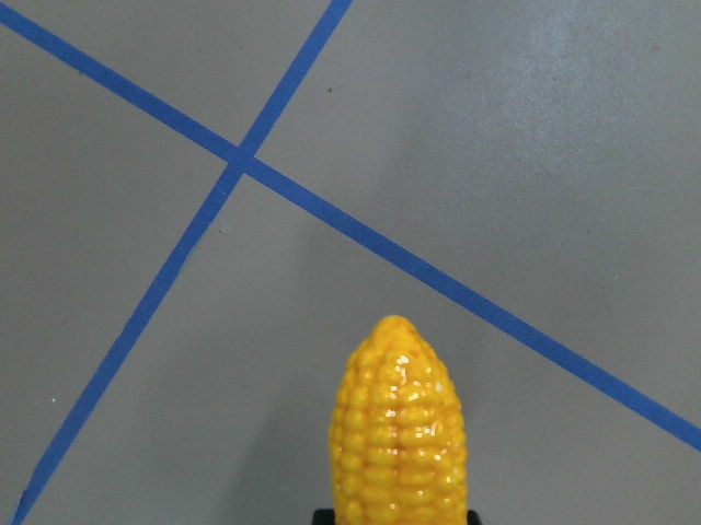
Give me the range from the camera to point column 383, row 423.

13.4cm

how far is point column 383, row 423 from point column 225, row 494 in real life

17.4cm

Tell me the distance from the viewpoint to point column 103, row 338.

27.2cm

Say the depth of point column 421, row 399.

13.6cm

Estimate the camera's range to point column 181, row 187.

27.2cm

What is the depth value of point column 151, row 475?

27.0cm

